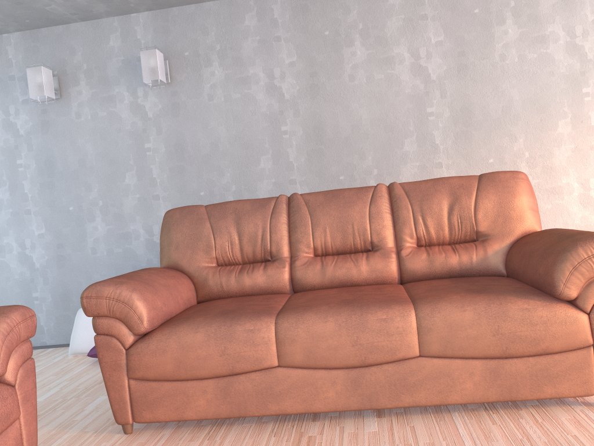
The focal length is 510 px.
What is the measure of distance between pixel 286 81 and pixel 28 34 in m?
2.05

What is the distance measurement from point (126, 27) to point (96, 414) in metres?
2.81

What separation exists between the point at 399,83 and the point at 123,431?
2810 mm

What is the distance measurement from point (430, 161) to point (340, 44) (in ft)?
3.47

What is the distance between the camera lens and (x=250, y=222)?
2.80 m

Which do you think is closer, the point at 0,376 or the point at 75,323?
the point at 0,376

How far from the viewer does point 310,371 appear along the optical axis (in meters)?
2.06

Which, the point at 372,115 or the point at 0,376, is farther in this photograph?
the point at 372,115

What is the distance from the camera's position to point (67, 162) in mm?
3980

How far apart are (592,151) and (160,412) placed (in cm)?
322

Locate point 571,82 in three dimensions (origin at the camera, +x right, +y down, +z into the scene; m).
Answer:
(1.89, -0.97, 3.54)

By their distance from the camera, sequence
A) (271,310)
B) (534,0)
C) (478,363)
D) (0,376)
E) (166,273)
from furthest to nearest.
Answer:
(534,0)
(166,273)
(271,310)
(478,363)
(0,376)

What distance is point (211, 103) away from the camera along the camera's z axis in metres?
3.83

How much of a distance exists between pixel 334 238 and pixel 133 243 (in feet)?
6.24

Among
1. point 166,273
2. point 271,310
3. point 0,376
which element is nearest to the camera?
point 0,376

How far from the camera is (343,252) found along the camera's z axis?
9.00 feet

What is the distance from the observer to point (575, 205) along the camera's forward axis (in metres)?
3.57

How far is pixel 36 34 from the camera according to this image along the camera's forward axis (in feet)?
13.0

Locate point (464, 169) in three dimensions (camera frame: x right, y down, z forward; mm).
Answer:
(1189, -376, 3642)

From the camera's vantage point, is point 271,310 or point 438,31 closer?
point 271,310

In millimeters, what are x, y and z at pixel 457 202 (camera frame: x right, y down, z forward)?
(834, -104, 2666)

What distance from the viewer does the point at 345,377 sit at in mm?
2036

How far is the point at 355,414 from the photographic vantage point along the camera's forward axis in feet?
6.98
